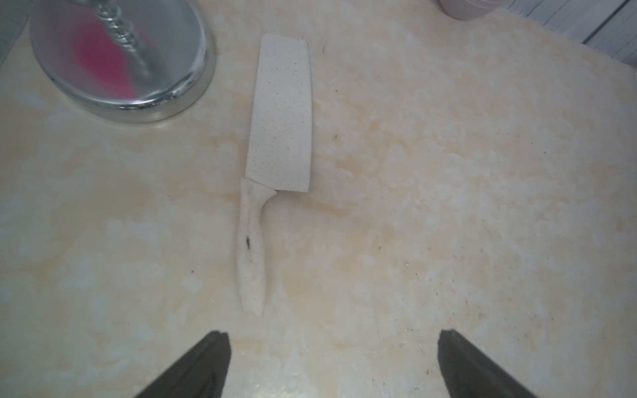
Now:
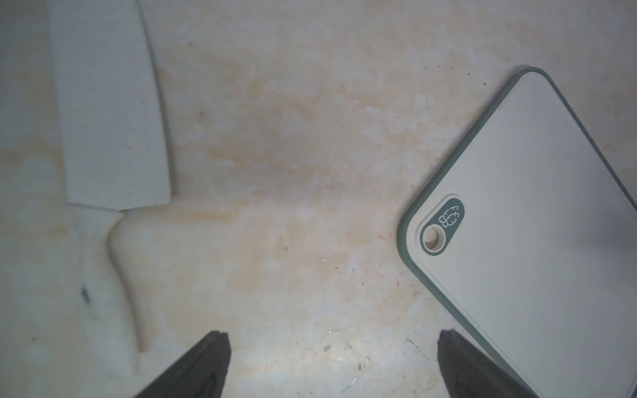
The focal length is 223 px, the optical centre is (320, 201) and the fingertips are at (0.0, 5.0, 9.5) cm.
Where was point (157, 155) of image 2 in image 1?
[304, 157]
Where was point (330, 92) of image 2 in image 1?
[425, 137]
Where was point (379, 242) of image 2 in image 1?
[453, 261]
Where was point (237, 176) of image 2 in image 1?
[352, 184]
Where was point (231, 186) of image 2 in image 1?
[347, 190]
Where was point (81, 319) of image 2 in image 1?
[240, 260]
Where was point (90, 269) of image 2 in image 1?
[253, 225]
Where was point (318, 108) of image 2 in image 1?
[415, 147]
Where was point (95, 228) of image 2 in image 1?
[259, 198]
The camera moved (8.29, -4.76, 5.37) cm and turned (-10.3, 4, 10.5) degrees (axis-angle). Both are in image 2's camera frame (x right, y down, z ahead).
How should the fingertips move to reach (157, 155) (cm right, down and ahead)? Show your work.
Match in image 1: (304, 157)
Lens distortion: small
Without the rotation = (304, 157) rotated by (10.3, -4, -10.5) degrees = (275, 118)
Parallax in x = 275 − 157 = 118 px
Pixels from centre = 275 − 320 = -45 px
Depth = (focal length × move right − pixels from centre × move ahead) ÷ parallax = (223 × 8.29 − (-45) × 5.37) ÷ 118 = (1848.67 − (-241.65)) ÷ 118 = 2090.32 ÷ 118 = 17.7 cm
Right of the camera ≈ -13.0 cm
Down from the camera ≈ -3.5 cm
From the fingertips = (right, down, depth) − fingertips = (-13.0, -3.5, 17.7) − (0.0, 5.0, 9.5) = (-13.0, -8.5, 8.2) cm
Is that point where the fingertips would close? no
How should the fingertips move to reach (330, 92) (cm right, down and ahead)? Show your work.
Match in image 1: (425, 137)
Lens distortion: small
Without the rotation = (425, 137) rotated by (10.3, -4, -10.5) degrees = (396, 75)
Parallax in x = 396 − 330 = 66 px
Pixels from centre = 396 − 320 = 76 px
Depth = (focal length × move right − pixels from centre × move ahead) ÷ parallax = (223 × 8.29 − 76 × 5.37) ÷ 66 = (1848.67 − 408.12) ÷ 66 = 1440.55 ÷ 66 = 21.8 cm
Right of the camera ≈ 1.0 cm
Down from the camera ≈ -10.1 cm
From the fingertips = (right, down, depth) − fingertips = (1.0, -10.1, 21.8) − (0.0, 5.0, 9.5) = (1.0, -15.1, 12.3) cm
Is that point where the fingertips would close? no
